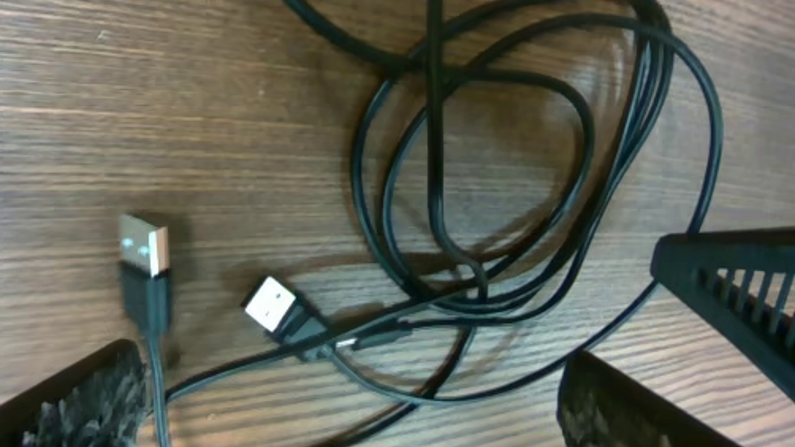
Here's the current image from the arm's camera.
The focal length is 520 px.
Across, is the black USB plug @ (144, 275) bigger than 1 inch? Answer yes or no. no
